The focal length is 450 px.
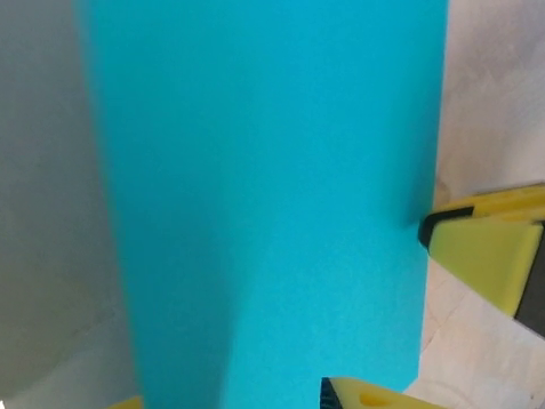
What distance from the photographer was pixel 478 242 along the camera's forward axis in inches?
6.47

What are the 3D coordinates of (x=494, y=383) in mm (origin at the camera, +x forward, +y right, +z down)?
(338, 171, 138)

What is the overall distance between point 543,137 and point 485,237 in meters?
0.178

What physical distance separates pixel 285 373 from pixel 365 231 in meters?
0.060

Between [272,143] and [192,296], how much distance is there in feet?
0.160

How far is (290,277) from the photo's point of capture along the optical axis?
14.6 cm

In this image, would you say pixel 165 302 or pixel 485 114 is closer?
pixel 165 302

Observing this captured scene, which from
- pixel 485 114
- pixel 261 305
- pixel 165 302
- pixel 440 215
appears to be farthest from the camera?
pixel 485 114

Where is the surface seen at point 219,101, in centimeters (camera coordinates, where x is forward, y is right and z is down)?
(11.5, -1.3, -2.6)

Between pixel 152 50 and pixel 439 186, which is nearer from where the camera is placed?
pixel 152 50

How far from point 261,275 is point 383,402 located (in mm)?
66

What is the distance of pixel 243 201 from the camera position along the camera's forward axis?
12.7 cm

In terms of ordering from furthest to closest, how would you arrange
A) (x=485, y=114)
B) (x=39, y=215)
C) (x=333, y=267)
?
(x=485, y=114) > (x=333, y=267) > (x=39, y=215)

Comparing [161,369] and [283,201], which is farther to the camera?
[283,201]

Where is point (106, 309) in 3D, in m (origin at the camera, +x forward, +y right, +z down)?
(0.101, -0.038, 0.024)

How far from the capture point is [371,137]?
163 mm

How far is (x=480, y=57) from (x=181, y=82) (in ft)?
0.532

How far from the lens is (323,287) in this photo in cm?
16.0

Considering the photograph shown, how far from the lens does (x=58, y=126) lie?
0.287 feet

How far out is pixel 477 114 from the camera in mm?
220

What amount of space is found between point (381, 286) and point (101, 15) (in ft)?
0.475

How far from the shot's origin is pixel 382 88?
0.529ft

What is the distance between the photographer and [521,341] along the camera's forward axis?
369 mm
